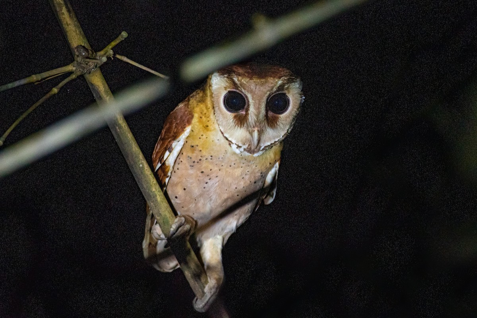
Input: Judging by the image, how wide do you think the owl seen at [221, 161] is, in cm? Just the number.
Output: 11.9
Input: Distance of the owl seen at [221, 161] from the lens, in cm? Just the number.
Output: 63.9
